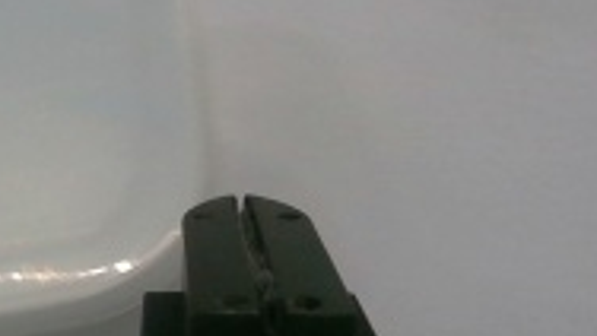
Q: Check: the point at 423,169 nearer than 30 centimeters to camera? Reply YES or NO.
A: YES
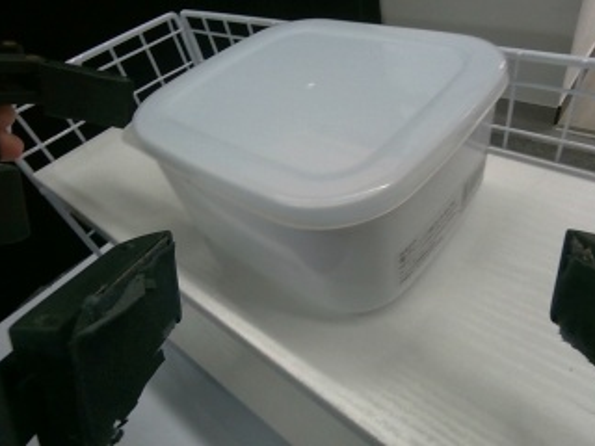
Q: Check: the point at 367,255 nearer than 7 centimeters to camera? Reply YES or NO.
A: NO
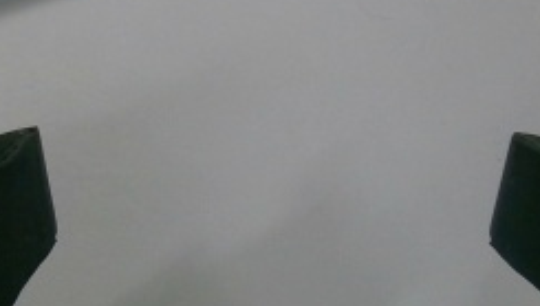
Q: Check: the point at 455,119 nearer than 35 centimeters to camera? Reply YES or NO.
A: YES
